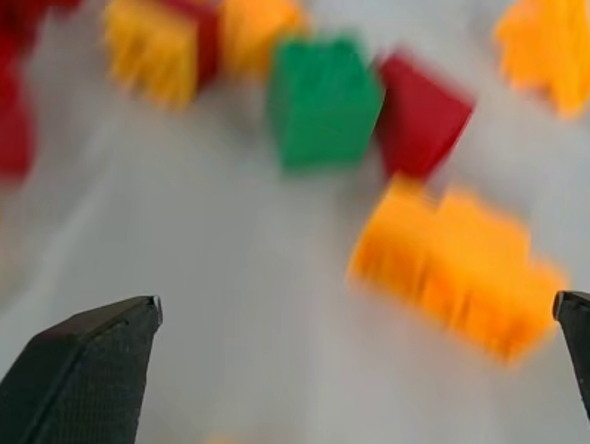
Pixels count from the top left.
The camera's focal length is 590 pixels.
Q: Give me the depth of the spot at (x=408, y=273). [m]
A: 0.180 m
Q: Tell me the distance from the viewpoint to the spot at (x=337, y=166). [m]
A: 0.212 m
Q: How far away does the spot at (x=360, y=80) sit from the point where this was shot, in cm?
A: 19.4 cm
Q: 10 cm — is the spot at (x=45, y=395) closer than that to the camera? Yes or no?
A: Yes
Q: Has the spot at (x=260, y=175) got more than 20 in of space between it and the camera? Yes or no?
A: No
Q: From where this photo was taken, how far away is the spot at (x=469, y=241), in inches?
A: 6.9 in
